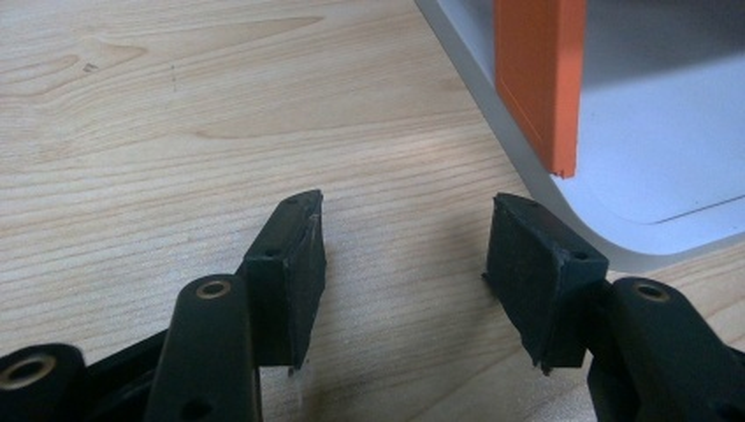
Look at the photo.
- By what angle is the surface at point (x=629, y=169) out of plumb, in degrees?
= 89
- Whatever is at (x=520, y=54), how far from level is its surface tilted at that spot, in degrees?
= 89
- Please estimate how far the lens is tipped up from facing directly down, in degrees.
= 29
